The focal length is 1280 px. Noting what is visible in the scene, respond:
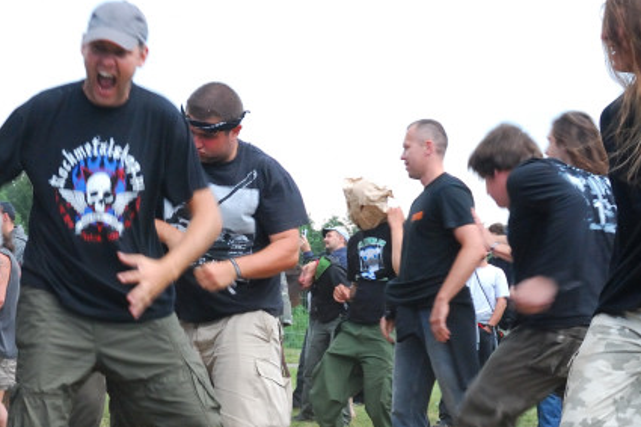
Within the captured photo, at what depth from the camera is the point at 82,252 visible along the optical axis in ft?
15.0

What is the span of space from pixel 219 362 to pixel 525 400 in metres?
1.37

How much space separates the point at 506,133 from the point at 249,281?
1.70m

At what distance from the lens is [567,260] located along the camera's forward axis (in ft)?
19.1

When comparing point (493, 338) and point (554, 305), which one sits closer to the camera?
point (554, 305)

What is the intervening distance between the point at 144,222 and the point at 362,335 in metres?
4.40

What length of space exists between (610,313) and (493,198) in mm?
2092

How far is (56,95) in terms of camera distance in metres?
4.69

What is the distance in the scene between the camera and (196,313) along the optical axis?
579 centimetres

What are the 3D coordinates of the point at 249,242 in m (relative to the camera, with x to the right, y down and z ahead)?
(-0.32, 0.13, 5.75)

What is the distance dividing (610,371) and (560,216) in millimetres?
1343

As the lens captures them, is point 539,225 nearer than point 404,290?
Yes

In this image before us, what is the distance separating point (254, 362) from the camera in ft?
18.5

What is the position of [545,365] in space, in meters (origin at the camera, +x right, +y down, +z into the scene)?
(0.99, 0.67, 5.68)

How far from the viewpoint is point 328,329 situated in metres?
12.7

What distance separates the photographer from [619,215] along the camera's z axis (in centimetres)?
465

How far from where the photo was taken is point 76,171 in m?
4.57

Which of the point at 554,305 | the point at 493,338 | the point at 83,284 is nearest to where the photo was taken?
the point at 83,284

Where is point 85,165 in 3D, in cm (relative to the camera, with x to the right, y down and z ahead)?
(-84, -17, 457)

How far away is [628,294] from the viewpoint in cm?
457

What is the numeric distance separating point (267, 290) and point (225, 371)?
1.46ft

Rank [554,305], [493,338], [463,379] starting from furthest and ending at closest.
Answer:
1. [493,338]
2. [463,379]
3. [554,305]

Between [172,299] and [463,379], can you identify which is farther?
[463,379]
